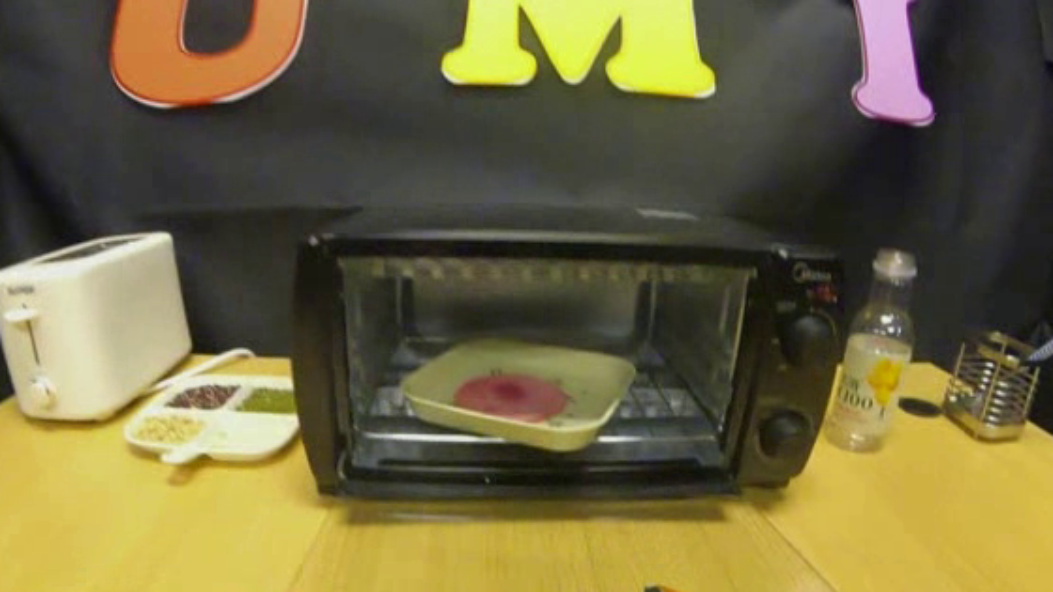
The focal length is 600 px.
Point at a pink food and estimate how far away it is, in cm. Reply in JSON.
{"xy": [518, 397], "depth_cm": 40.1}
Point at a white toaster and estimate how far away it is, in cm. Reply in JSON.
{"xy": [91, 322], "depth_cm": 42.4}
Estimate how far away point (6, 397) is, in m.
0.650
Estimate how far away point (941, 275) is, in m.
0.724
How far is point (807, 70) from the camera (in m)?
0.651
